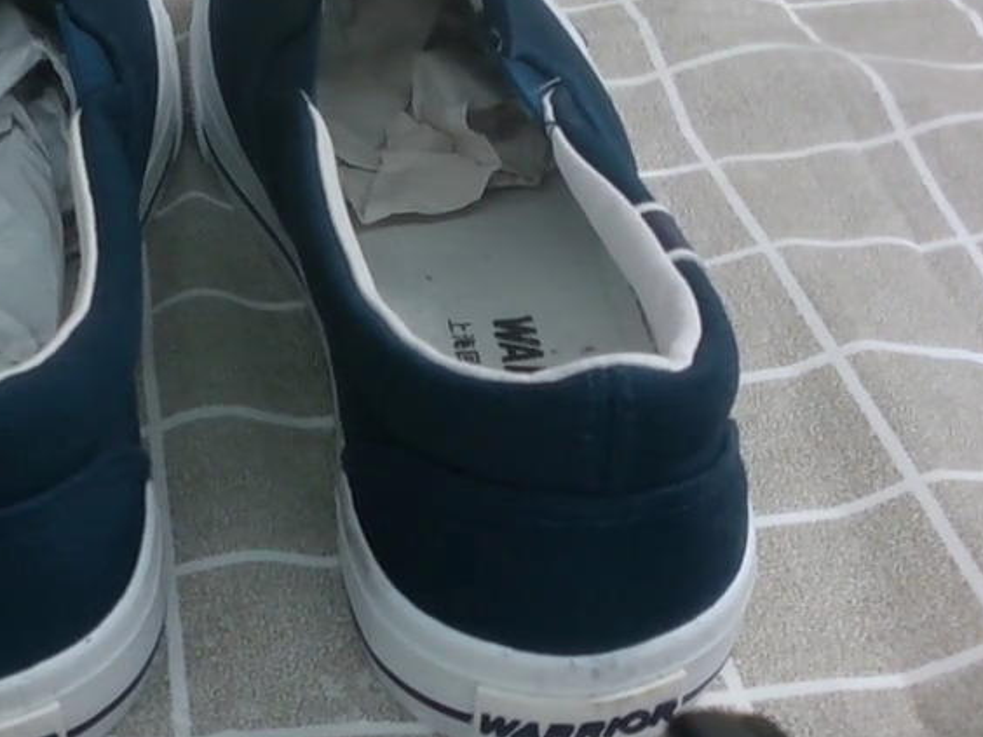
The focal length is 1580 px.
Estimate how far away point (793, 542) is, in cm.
32.2
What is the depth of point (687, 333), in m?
0.25
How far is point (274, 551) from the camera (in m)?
0.32
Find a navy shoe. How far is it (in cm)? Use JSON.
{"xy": [412, 136], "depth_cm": 33.6}
